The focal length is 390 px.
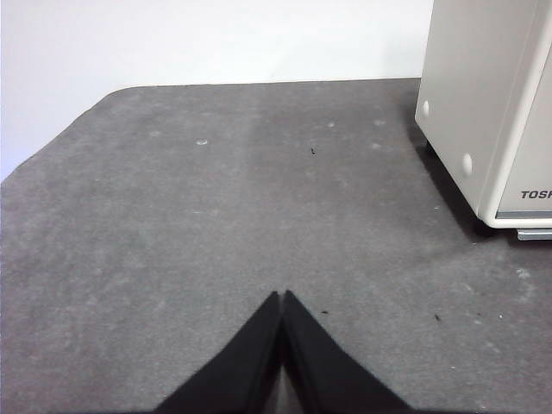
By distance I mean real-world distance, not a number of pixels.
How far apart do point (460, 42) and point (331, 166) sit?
0.563 feet

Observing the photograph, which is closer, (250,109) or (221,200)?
(221,200)

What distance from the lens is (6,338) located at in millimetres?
260

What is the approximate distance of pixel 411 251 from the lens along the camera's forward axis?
316mm

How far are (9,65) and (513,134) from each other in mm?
787

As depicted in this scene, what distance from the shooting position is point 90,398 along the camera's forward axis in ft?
0.733

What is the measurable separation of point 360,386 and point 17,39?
0.814 metres

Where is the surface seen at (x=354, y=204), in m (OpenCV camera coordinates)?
(0.068, -0.003, 0.375)

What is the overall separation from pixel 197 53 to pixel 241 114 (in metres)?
0.175

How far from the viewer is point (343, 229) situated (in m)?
0.343

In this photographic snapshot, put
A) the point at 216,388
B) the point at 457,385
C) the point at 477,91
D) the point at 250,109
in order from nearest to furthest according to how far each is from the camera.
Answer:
the point at 216,388
the point at 457,385
the point at 477,91
the point at 250,109

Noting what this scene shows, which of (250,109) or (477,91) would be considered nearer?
(477,91)

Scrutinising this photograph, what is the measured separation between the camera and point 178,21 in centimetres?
64.9

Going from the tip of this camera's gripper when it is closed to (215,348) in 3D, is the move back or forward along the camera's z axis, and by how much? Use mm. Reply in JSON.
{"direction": "forward", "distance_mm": 124}

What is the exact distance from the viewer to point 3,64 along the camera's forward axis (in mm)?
683

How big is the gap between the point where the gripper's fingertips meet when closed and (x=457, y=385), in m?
0.155

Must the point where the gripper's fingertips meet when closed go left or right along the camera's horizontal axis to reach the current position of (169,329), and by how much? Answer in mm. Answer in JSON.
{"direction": "left", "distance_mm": 76}

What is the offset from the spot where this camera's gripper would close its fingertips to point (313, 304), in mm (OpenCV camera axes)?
(21, 38, 151)

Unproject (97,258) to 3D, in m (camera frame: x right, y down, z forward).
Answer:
(-0.153, 0.042, 0.324)

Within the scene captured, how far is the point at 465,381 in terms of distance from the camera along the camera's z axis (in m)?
0.223

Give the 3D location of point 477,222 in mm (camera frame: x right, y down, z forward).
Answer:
(169, 13, 341)

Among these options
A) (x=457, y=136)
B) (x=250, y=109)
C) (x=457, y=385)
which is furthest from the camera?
(x=250, y=109)

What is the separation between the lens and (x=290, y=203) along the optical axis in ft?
1.249

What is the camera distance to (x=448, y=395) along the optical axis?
21.7 cm

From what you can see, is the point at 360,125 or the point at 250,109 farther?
the point at 250,109

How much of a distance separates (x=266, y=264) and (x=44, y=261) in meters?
0.184

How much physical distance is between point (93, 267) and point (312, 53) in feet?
1.709
